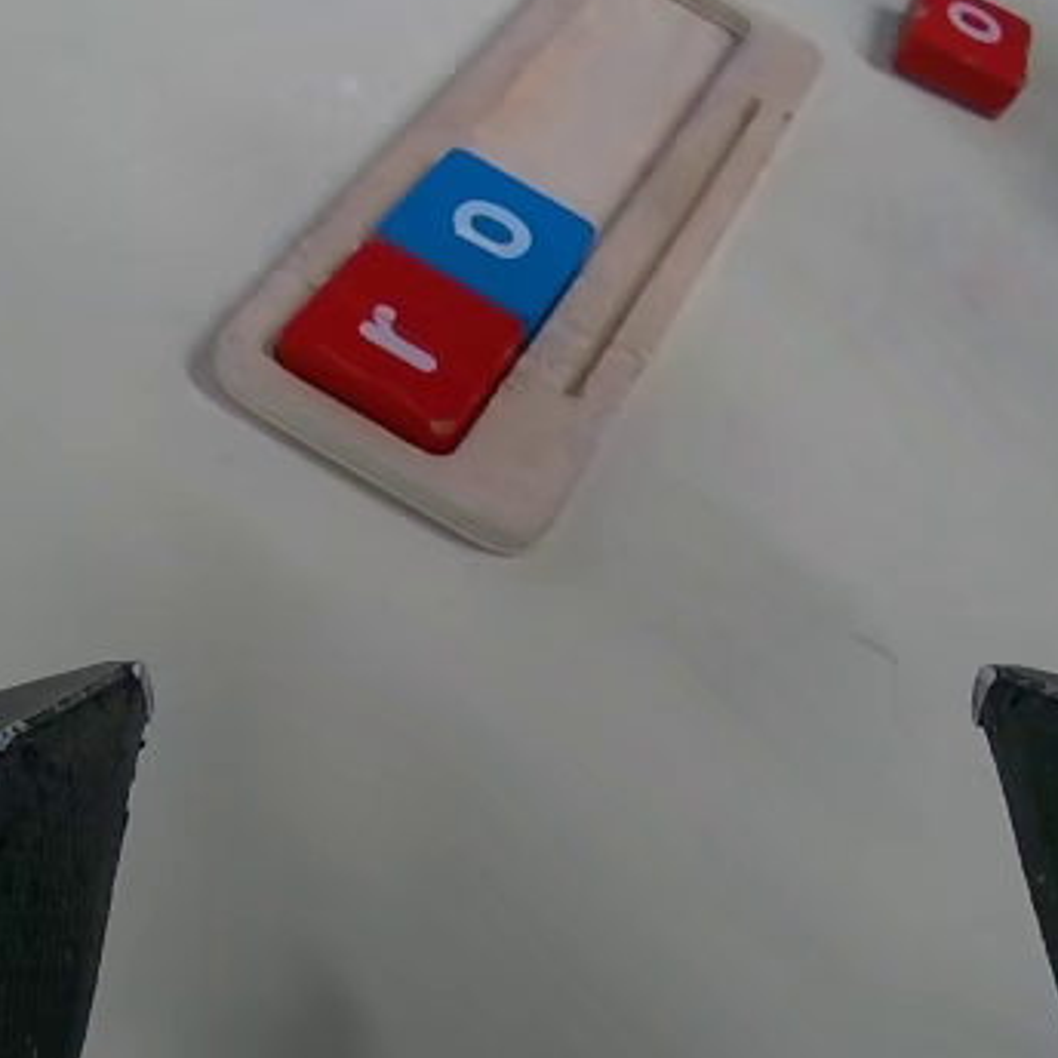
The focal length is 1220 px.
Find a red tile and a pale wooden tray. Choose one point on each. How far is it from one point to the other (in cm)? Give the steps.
Red tile: pixel (398, 339), depth ≈ 19.3 cm
Pale wooden tray: pixel (635, 93), depth ≈ 24.9 cm
Gap across the image ≈ 7.9 cm
Depth gap = 24.9 - 19.3 = 5.6 cm
Straight-line distance = sqrt(gap across the image^2 + depth gap^2) = sqrt(7.9^2 + 5.6^2) = 9.7 cm
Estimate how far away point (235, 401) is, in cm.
18.2
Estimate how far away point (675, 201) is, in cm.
23.6
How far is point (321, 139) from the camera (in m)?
0.212
